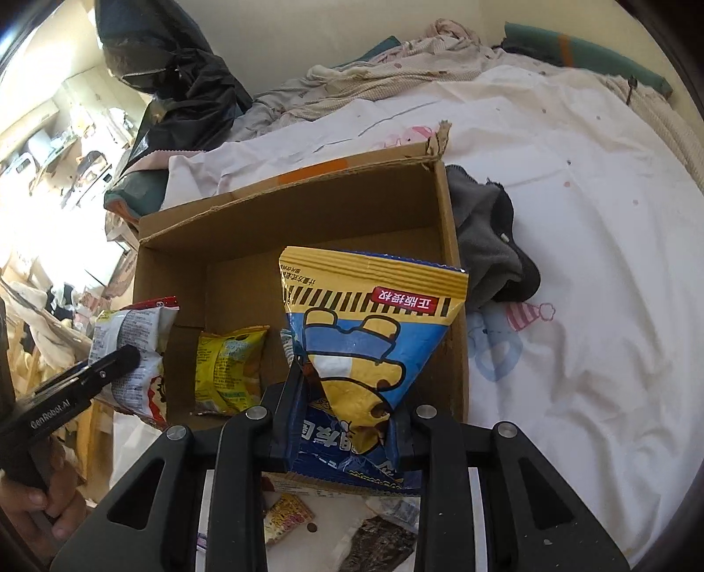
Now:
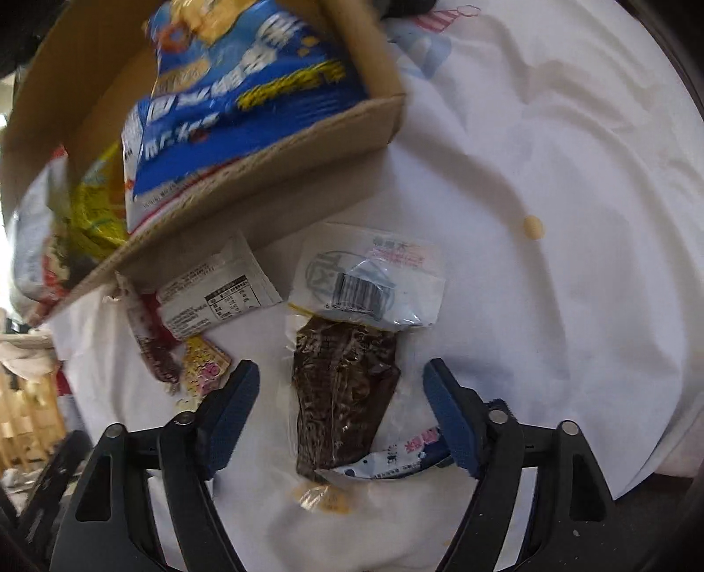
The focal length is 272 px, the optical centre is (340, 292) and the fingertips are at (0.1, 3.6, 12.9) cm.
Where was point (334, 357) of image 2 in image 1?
[381, 536]
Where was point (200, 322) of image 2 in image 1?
[301, 492]
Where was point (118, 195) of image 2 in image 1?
[250, 371]
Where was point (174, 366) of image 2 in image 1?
[266, 504]
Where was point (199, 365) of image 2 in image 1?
[288, 512]
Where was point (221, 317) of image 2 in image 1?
[318, 495]
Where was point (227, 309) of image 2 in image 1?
[325, 494]
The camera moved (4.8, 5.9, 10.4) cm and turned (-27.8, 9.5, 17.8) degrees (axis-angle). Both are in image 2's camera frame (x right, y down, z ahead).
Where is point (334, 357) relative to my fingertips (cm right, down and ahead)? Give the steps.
Match in image 1: (381, 536)
Lens distortion: too large to triangulate
Depth ≈ 11.8 cm
Right of the camera = (x − centre x) × depth ÷ focal length = (334 − 340) × 11.8 ÷ 272 = -0.3 cm
Down from the camera = (y − centre y) × depth ÷ focal length = (357 − 292) × 11.8 ÷ 272 = 2.8 cm
From the fingertips = (right, down, depth) − fingertips = (-0.3, 2.8, 11.8) − (0.1, 3.6, 12.9) = (-0.4, -0.8, -1.1) cm
Would closing now pinch that exact spot? maybe
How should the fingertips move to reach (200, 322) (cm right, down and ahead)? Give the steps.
Match in image 1: (301, 492)
Lens distortion: too large to triangulate
Depth ≈ 14.1 cm
Right of the camera ≈ -8.1 cm
Down from the camera ≈ 1.7 cm
From the fingertips = (right, down, depth) − fingertips = (-8.1, 1.7, 14.1) − (0.1, 3.6, 12.9) = (-8.2, -1.9, 1.2) cm
Would closing now pinch that exact spot? no
